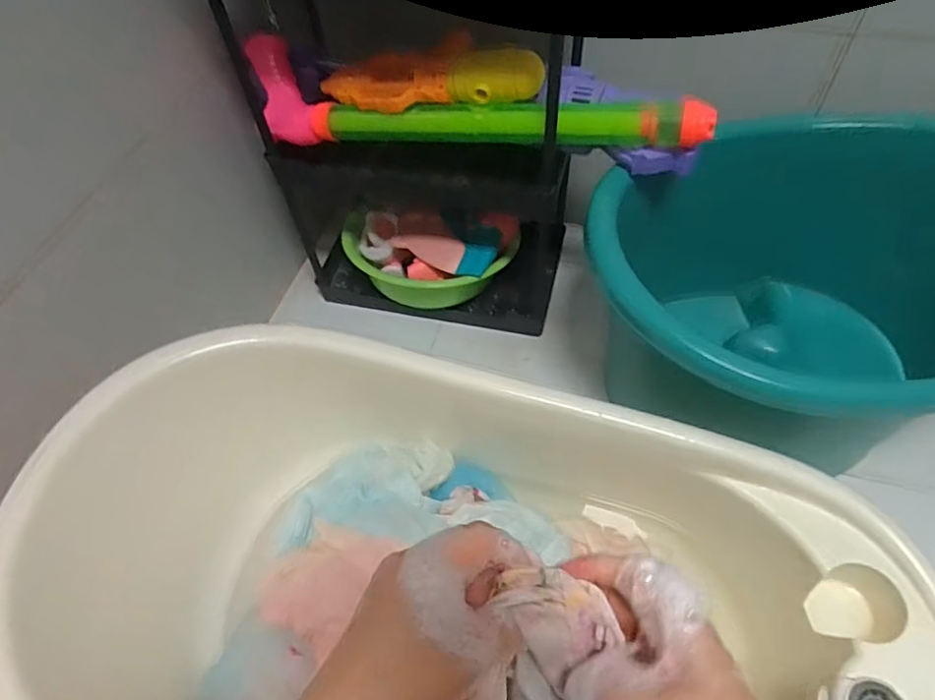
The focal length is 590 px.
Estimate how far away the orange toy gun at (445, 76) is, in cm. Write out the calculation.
Opposite edges: (320, 83), (544, 63)
Physical span ~ 27.1 cm
Span in pixels = sqrt((544 - 320)**2 + (83 - 63)**2) = 225 px
Depth = focal length * physical span / span in pixels = 590 * 27.1 / 225 = 71.1 cm
